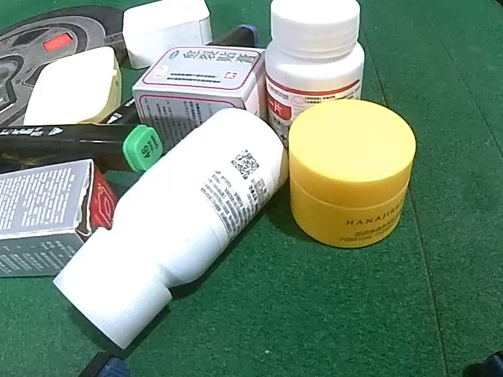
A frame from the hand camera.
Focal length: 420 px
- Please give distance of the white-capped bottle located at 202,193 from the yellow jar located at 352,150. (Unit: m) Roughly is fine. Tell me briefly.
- My estimate is 0.05 m.
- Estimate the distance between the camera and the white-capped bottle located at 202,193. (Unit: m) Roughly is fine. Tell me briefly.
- Looks like 0.11 m.
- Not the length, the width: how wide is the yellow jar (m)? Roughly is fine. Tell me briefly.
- Approximately 0.04 m.
